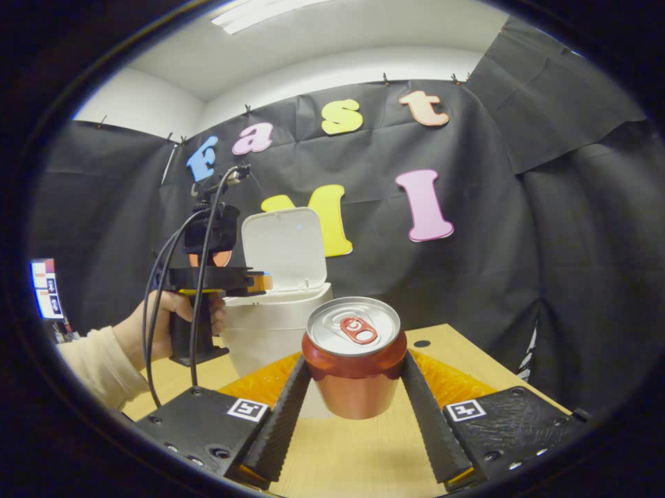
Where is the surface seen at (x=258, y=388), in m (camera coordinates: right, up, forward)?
(-0.039, -0.076, 0.083)

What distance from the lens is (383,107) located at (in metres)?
0.811

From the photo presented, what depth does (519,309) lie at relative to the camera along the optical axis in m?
0.583

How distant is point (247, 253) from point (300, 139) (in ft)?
2.379

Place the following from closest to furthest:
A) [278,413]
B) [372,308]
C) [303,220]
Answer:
[278,413]
[372,308]
[303,220]

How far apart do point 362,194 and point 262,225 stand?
45.5 cm

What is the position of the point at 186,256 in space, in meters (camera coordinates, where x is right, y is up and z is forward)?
(-0.740, -0.037, 0.931)

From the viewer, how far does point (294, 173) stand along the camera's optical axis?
0.890 metres

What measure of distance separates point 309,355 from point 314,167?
2.946ft

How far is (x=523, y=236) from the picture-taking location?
583mm

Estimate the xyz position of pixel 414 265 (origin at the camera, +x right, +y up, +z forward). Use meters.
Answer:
(0.285, -0.067, 0.726)

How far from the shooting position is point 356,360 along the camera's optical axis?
9.6cm

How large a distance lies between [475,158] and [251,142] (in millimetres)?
1043

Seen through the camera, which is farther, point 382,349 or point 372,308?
point 372,308

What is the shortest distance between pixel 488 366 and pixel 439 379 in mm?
479

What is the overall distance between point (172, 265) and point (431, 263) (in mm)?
1221

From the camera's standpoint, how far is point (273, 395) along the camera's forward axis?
7.7 centimetres

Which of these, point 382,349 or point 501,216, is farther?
point 501,216

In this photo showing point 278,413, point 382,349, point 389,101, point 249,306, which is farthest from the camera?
point 389,101

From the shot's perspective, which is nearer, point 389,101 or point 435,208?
point 435,208

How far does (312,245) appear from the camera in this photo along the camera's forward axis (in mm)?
482

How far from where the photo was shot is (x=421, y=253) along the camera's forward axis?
2.358ft

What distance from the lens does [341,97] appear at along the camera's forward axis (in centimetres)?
87.4
